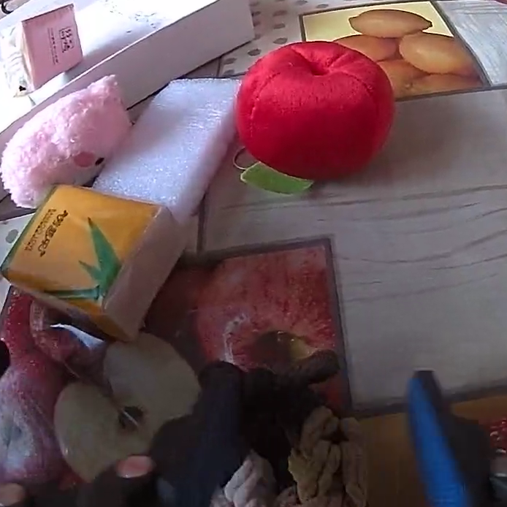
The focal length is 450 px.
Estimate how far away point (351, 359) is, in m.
0.151
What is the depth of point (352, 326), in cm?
15.8
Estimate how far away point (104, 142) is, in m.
0.189
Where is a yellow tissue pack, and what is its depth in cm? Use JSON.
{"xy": [93, 256], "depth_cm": 15.5}
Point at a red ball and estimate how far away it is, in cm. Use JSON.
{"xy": [316, 107], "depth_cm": 16.4}
